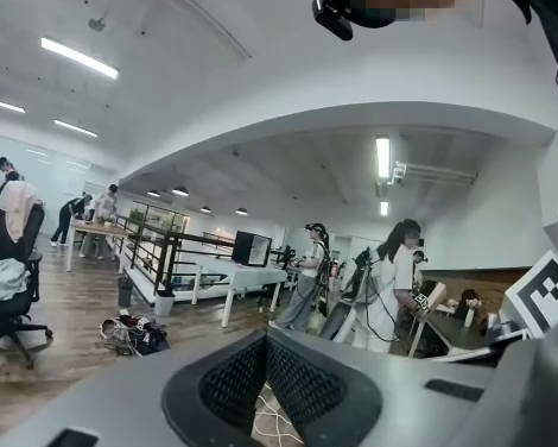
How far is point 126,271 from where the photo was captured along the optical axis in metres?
2.475

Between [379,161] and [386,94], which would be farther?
[379,161]

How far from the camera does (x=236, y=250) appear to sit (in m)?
2.640

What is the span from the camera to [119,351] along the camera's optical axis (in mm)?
871

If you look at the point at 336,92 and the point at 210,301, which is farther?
the point at 210,301

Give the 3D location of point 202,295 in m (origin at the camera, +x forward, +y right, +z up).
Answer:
(2.545, -1.212, -1.133)

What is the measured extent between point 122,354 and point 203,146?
2354 mm

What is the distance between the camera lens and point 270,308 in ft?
9.761

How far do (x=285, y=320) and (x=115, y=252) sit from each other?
12.780 ft

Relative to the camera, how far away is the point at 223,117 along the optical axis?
1.857 meters

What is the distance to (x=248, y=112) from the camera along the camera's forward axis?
1.628m

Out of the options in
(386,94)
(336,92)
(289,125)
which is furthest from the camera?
(289,125)

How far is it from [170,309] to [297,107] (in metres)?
2.460

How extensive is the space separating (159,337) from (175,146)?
258.4cm

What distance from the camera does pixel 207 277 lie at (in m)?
2.795

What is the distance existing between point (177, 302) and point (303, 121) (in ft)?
8.733

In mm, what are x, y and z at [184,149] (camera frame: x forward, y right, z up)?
(2239, -1282, 1062)

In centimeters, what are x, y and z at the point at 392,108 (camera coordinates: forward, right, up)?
(97.5, 72.6, 74.1)

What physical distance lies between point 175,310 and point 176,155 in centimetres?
228.0

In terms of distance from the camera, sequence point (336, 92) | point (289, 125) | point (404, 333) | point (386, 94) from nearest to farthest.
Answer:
1. point (386, 94)
2. point (336, 92)
3. point (289, 125)
4. point (404, 333)

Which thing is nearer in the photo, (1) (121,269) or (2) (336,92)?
(2) (336,92)

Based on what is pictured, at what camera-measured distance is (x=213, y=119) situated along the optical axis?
1.989 m

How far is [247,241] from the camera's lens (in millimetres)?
2586
